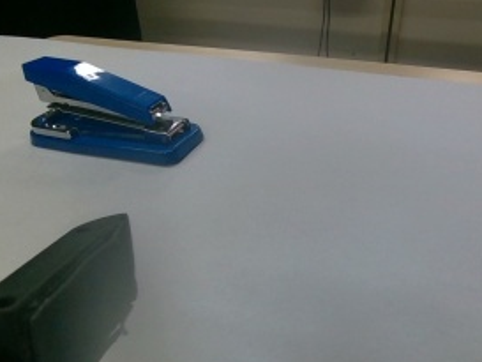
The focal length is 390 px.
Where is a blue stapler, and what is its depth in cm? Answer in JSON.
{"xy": [106, 119], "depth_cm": 27.9}
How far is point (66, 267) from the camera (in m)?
0.07
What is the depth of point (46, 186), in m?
0.25
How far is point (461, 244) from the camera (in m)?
0.20
